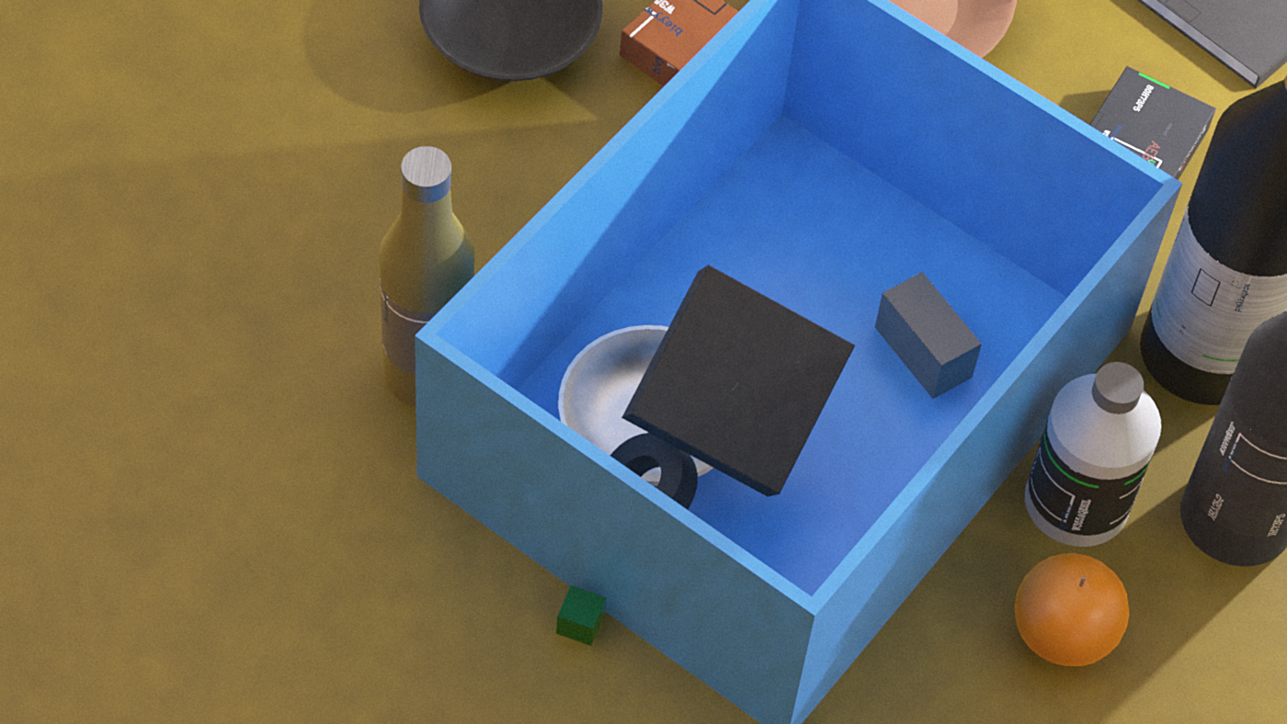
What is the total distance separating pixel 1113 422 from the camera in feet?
6.086

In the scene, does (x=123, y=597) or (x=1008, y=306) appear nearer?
(x=123, y=597)

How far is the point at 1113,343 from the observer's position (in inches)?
79.63

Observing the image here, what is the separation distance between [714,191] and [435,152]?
12.93 inches

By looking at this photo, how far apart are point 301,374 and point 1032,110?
512 millimetres

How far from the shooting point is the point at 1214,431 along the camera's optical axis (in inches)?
74.05

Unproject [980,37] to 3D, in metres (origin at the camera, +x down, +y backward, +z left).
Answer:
(-0.234, -2.154, -0.243)

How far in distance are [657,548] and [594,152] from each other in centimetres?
40.3

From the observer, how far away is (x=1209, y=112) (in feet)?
6.941

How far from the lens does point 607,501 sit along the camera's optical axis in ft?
5.888

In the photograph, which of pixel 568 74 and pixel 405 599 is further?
pixel 568 74

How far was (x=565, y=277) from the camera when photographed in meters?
1.944

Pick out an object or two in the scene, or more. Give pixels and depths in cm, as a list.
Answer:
- bottle (419, 264): 185.0 cm

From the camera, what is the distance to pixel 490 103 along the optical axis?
211.9cm

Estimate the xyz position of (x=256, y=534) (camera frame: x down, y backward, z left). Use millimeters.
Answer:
(111, -1923, 249)

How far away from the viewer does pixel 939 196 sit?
206.9 cm

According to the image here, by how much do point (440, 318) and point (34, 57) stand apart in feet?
1.544
